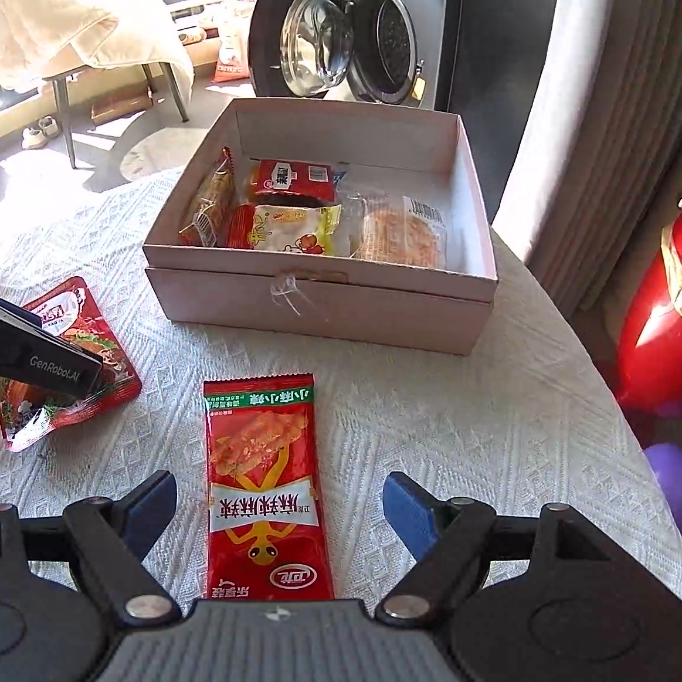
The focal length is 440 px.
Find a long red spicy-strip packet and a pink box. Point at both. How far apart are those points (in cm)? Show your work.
Long red spicy-strip packet: at (268, 549), depth ≈ 19.3 cm
Pink box: at (398, 150), depth ≈ 32.3 cm
Gap in the image plane ≈ 29.0 cm
Depth gap = 32.3 - 19.3 = 13.0 cm
Distance = √(gap in the image plane² + depth gap²) = √(29.0² + 13.0²) = 31.8 cm
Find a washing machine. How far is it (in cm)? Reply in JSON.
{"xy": [385, 38], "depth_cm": 94.8}
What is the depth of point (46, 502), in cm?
22.1
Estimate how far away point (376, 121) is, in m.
0.305
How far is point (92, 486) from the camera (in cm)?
22.5
